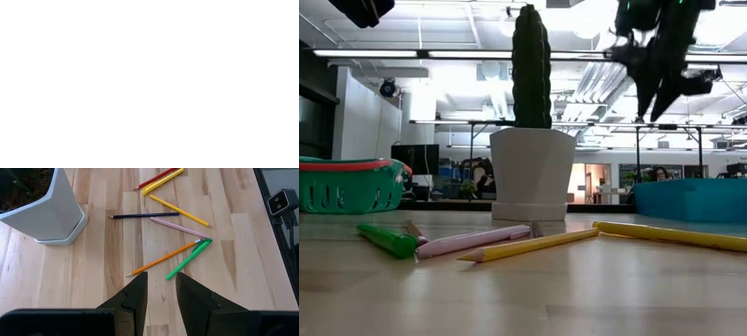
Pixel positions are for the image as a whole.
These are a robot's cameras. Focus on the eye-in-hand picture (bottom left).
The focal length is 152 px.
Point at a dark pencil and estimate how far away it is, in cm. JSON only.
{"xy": [145, 214], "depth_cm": 37.2}
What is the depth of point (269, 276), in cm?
33.6
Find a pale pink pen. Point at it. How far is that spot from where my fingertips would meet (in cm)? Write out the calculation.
Where the fingertips would meet: at (164, 279), depth: about 11.0 cm
Pale pink pen: at (180, 227), depth: about 36.1 cm
Forward = object depth - fingertip depth = 36.1 - 11.0 = 25.1 cm
Right of the fingertips: about 6.0 cm
Down from the fingertips: about -8.1 cm
Total distance = sqrt(forward^2 + right^2 + down^2) = sqrt(25.1^2 + 6.0^2 + (-8.1)^2) = 27.0 cm
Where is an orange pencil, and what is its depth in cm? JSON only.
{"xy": [163, 258], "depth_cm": 34.0}
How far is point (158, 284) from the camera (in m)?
0.33
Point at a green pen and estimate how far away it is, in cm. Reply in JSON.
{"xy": [189, 258], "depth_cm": 33.8}
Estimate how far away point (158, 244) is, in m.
0.35
